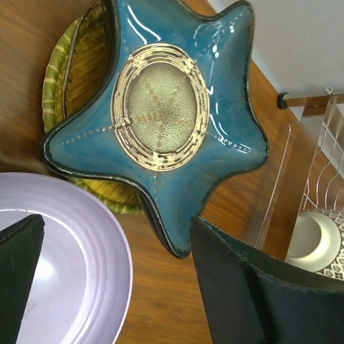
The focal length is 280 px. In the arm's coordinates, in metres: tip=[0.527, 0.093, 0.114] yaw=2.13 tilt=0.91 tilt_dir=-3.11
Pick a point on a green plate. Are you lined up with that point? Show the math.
Green plate: pixel (59, 79)
Where the gripper would land if it went straight down: (72, 202)
Gap right in the picture: about -0.003 m
Gap up in the picture: about 0.087 m
Picture right, in the arm's axes = (cos(yaw), sin(yaw)) = (cos(2.13), sin(2.13)) = (-0.531, 0.848)
Picture up, in the arm's axes = (-sin(yaw), cos(yaw)) = (-0.848, -0.531)
Move = gap right * picture right + gap up * picture up = -0.003 * (-0.531, 0.848) + 0.087 * (-0.848, -0.531) = (-0.072, -0.049) m
Target = tip + move = (0.527, 0.093) + (-0.072, -0.049) = (0.455, 0.044) m
Length of the move = sqrt((-0.072)^2 + (-0.049)^2) = 0.087 m
Lined up (within 0.02 m)? 0.087 >= 0.02, so no
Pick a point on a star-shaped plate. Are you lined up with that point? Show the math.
Star-shaped plate: pixel (163, 115)
Where the gripper would land if it went straight down: (72, 202)
Gap right in the picture: about 0.082 m
Gap up in the picture: about 0.067 m
Picture right, in the arm's axes = (cos(yaw), sin(yaw)) = (cos(2.13), sin(2.13)) = (-0.531, 0.848)
Picture up, in the arm's axes = (-sin(yaw), cos(yaw)) = (-0.848, -0.531)
Move = gap right * picture right + gap up * picture up = 0.082 * (-0.531, 0.848) + 0.067 * (-0.848, -0.531) = (-0.100, 0.034) m
Target = tip + move = (0.527, 0.093) + (-0.100, 0.034) = (0.427, 0.127) m
Length of the move = sqrt((-0.100)^2 + 0.034^2) = 0.106 m
Lined up (within 0.02 m)? 0.106 >= 0.02, so no
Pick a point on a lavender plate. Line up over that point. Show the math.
Lavender plate: pixel (5, 215)
Where the gripper would land if it went straight down: (72, 202)
Gap right in the picture: about -0.043 m
Gap up in the picture: about -0.006 m
Picture right, in the arm's axes = (cos(yaw), sin(yaw)) = (cos(2.13), sin(2.13)) = (-0.531, 0.848)
Picture up, in the arm's axes = (-sin(yaw), cos(yaw)) = (-0.848, -0.531)
Move = gap right * picture right + gap up * picture up = -0.043 * (-0.531, 0.848) + (-0.006) * (-0.848, -0.531) = (0.028, -0.033) m
Target = tip + move = (0.527, 0.093) + (0.028, -0.033) = (0.555, 0.060) m
Length of the move = sqrt(0.028^2 + (-0.033)^2) = 0.043 m
Lined up already (within 0.02 m)? 0.043 >= 0.02, so no
